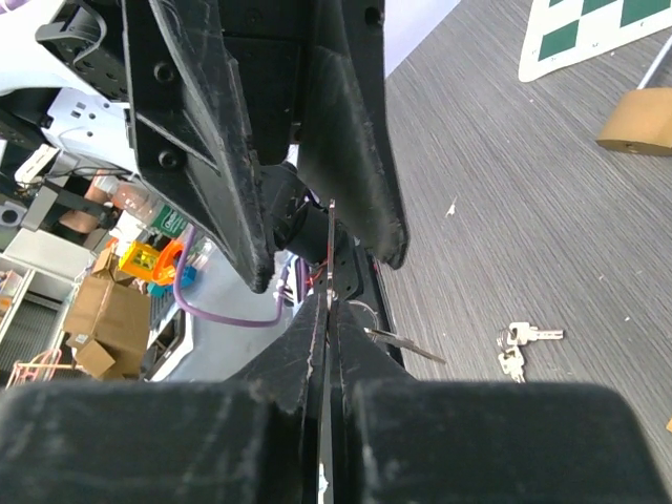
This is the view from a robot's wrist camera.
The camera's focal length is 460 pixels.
the point at (121, 375) range from camera (cm) = 281.0
sensor-to-point at (213, 195) distance (cm) = 14.4
camera depth of the point at (18, 288) (cm) = 366.3
